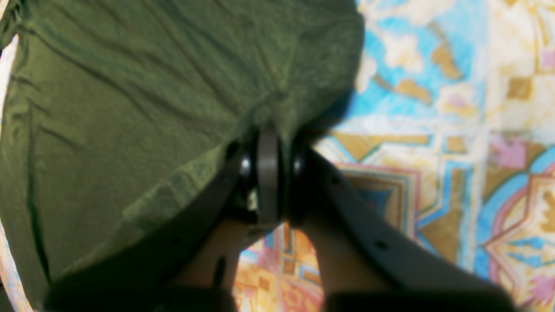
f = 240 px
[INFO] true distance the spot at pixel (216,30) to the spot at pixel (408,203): 5.4 inches
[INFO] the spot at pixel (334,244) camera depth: 2.8 inches
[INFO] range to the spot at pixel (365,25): 4.2 inches
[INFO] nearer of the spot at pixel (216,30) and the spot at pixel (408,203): The spot at pixel (408,203)
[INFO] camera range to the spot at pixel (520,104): 3.4 inches
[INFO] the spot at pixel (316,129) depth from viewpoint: 4.5 inches
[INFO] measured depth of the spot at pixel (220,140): 5.7 inches
